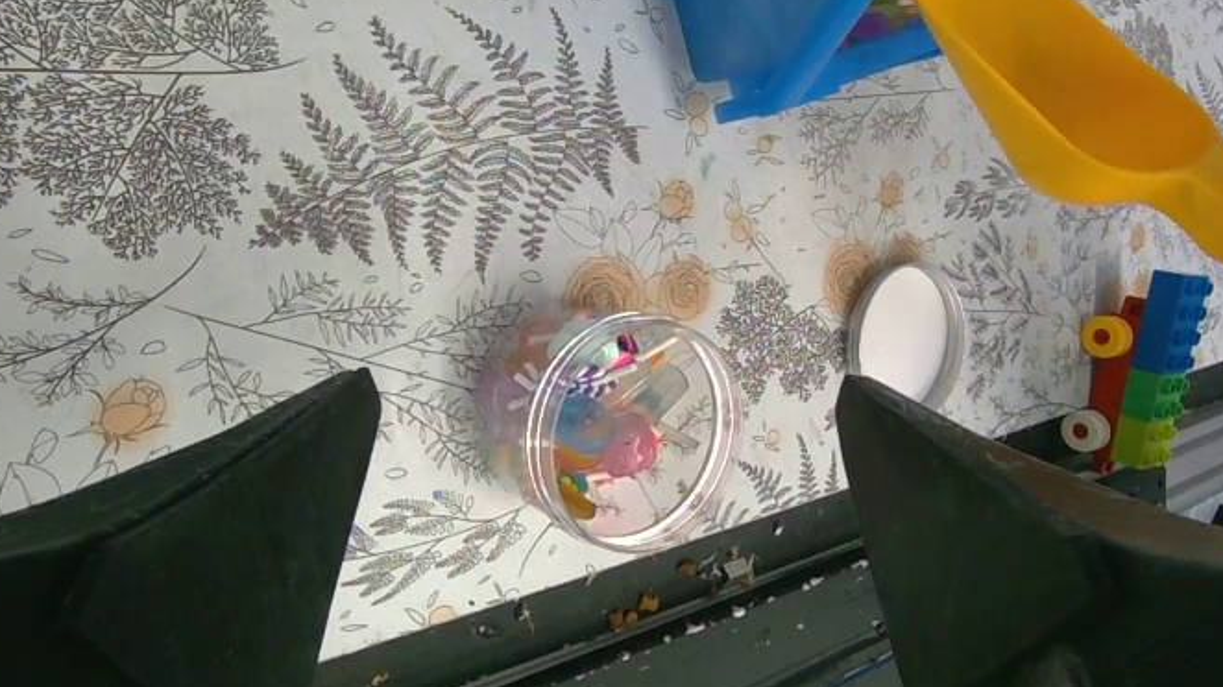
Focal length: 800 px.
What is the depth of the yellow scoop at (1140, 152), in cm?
26.7
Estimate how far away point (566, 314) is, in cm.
31.1
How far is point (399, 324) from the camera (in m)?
0.29
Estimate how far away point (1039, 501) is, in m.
0.08
